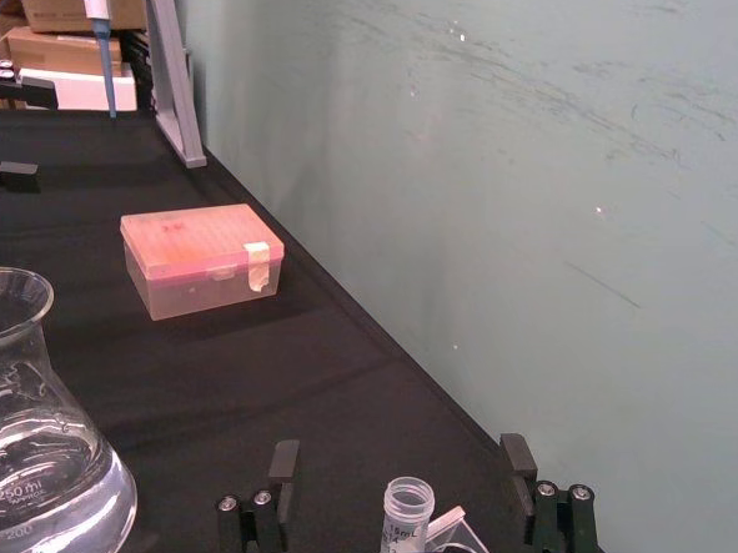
Next: pixel (205, 16) or pixel (136, 100), which is closer to the camera? -> pixel (205, 16)
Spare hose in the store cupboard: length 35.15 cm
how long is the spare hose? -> The spare hose is 35.15 cm long.
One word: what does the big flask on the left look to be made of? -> Glass
What's the camera depth reading for pixel (673, 38)? No need to be exact. -> 52 centimetres
how far away is pixel (495, 298) from the camera in this shot
No need to be exact. -> 80 centimetres
Determine whether the grey metal stand at (172, 75) or pixel (497, 226) is closer to the camera. -> the grey metal stand at (172, 75)
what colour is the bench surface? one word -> Black
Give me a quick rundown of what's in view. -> A dark bench runs along a pale grey-green wall, with a flask of clear liquid on the left and a pink-lidded plastic box further back. Two black gripper fingers come in at the bottom, with a small clear open tube between them. Cardboard boxes and a grey upright support are at the far end.
